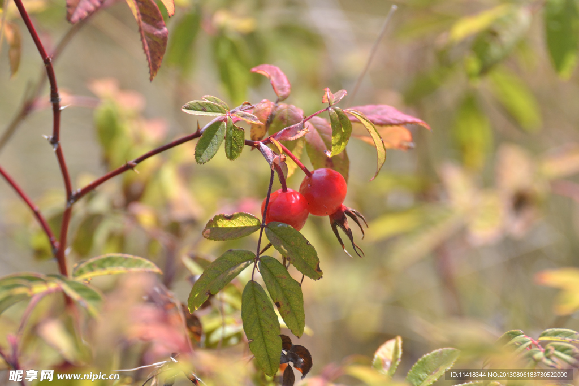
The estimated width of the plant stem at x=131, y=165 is 0.002 m.
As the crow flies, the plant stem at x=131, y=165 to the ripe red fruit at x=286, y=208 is 0.048 m.
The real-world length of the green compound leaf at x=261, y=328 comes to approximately 0.024 m.
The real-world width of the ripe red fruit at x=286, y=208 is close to 0.012 m.
